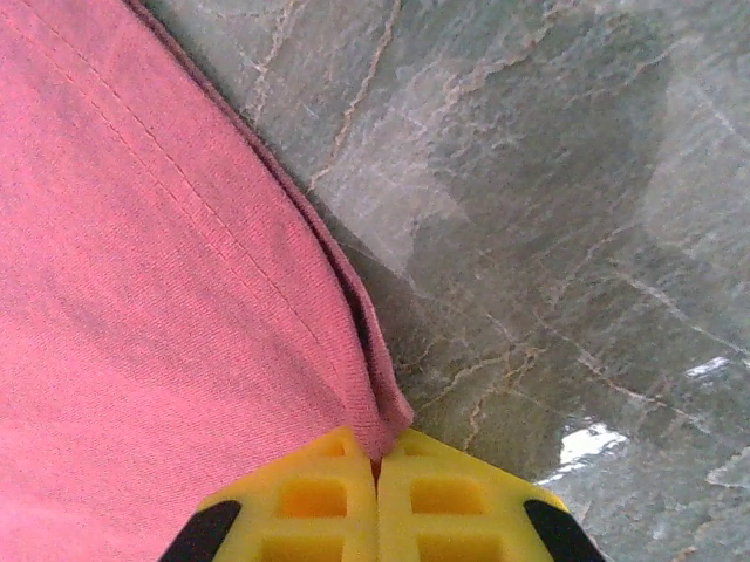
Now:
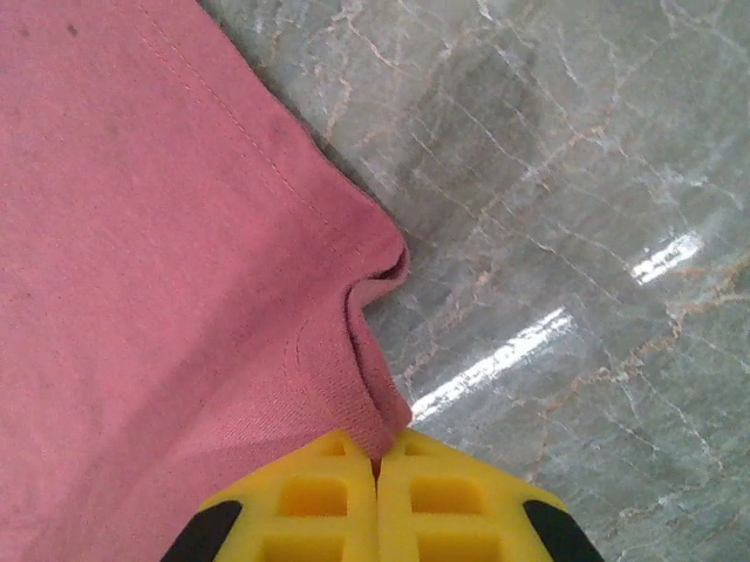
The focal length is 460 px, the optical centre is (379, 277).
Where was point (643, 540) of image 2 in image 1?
out of view
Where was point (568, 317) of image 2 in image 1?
out of view
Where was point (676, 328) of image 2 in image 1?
out of view
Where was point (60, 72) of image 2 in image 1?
hidden
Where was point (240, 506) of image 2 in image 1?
on the gripper
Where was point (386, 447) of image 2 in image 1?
on the gripper
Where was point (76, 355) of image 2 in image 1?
out of view
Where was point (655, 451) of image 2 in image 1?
out of view
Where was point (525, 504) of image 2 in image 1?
on the gripper
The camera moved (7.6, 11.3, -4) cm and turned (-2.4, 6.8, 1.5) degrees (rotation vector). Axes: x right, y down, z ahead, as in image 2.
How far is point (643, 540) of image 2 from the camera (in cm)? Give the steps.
Same point in image 1: out of view, so can't triangulate
Depth by eye ≈ 16.8 cm
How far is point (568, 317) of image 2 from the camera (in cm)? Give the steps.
Same point in image 1: out of view, so can't triangulate
Depth by eye ≈ 14.2 cm
